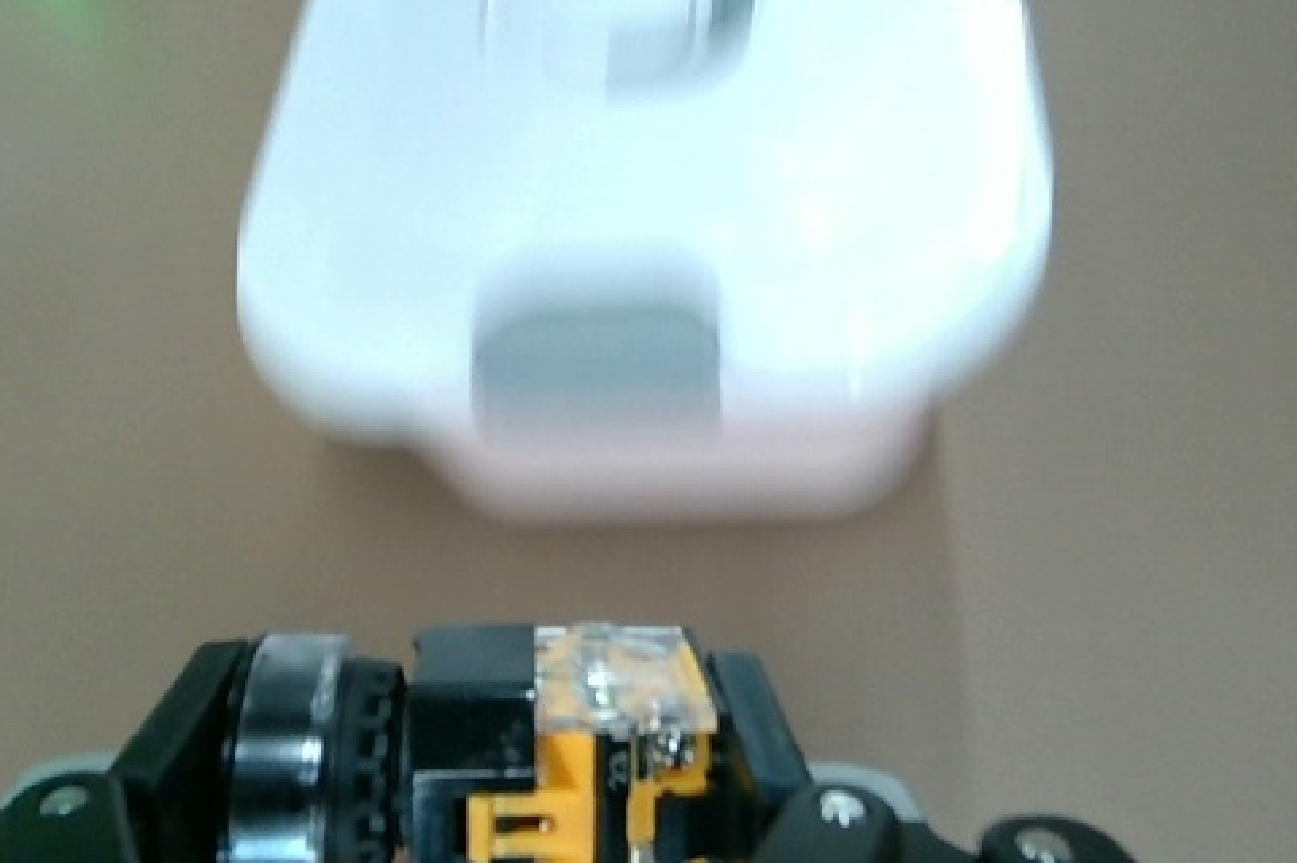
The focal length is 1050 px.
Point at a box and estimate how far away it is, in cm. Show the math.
Position in the image: (672, 98)
Endpoints: (279, 94), (1042, 94)
Apparent span = 1042 - 279 = 763 px
Physical span ~ 24.1 cm
Distance from the camera = focal length * physical span / apparent span = 1050 * 24.1 / 763 = 33.2 cm
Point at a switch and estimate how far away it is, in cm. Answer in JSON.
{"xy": [564, 767], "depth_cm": 13.0}
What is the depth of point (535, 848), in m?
0.129
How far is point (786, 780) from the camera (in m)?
0.119
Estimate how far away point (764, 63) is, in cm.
33.0
